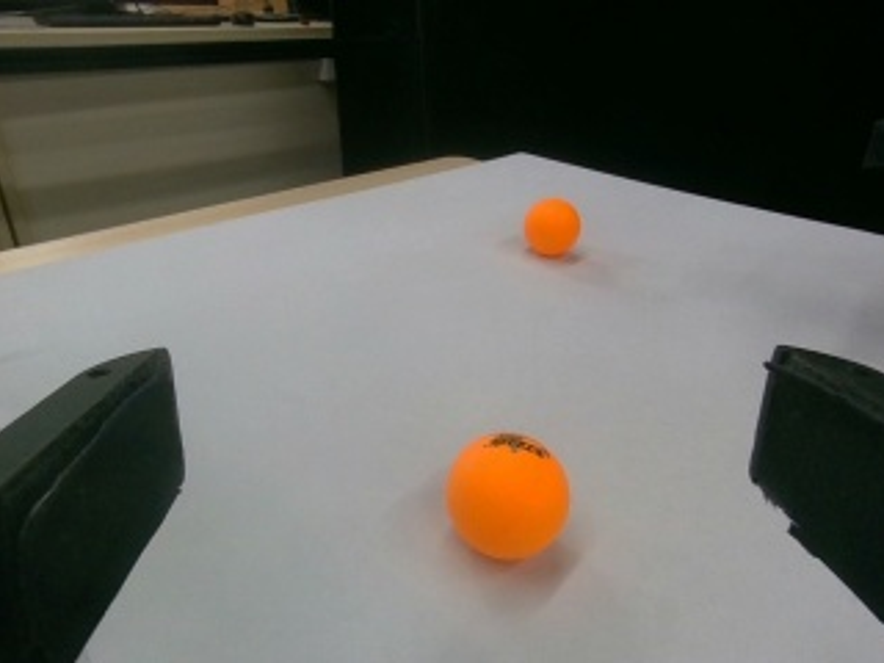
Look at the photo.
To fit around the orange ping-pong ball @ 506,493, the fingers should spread 38 mm.
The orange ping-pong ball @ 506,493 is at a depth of 181 mm.
